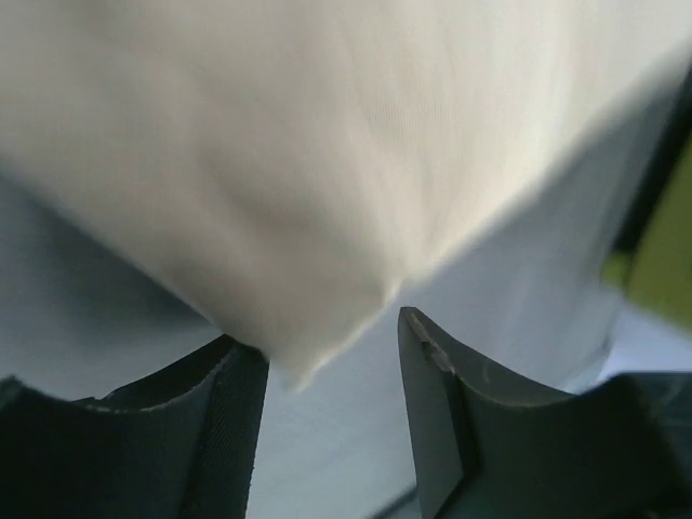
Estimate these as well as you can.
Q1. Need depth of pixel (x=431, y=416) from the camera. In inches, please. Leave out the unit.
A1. 3.9

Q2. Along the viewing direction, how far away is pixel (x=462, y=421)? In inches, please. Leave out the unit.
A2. 3.0

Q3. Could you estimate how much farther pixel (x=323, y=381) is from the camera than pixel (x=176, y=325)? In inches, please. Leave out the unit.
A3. 2.5

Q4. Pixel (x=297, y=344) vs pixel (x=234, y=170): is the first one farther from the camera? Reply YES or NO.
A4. YES.

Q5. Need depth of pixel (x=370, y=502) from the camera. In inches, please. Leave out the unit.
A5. 11.6

